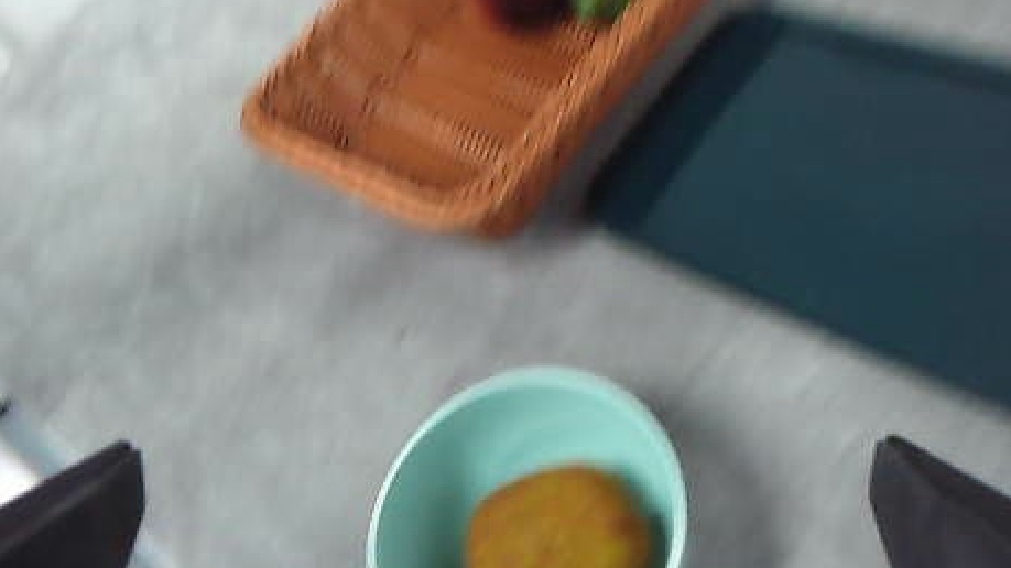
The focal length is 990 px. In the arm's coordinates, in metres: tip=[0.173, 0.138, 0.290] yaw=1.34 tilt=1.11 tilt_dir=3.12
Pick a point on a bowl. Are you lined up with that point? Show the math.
Bowl: at (529, 445)
Where the gripper would land, going straight down: below the image
Error right in the image ≈ -0.090 m
Error up in the image ≈ 0.141 m
Image right, in the arm's axes = (cos(yaw), sin(yaw)) = (cos(1.34), sin(1.34)) = (0.229, 0.973)
Image up, in the arm's axes = (-sin(yaw), cos(yaw)) = (-0.973, 0.229)
Move = error right × image right + error up × image up = -0.090 × (0.229, 0.973) + 0.141 × (-0.973, 0.229) = (-0.158, -0.055) m
New position = tip + move = (0.173, 0.138) + (-0.158, -0.055) = (0.015, 0.083) m
Distance to move = √((-0.158)² + (-0.055)²) = 0.167 m
Lined up (within 0.02 m)? 0.167 ≥ 0.02, so no
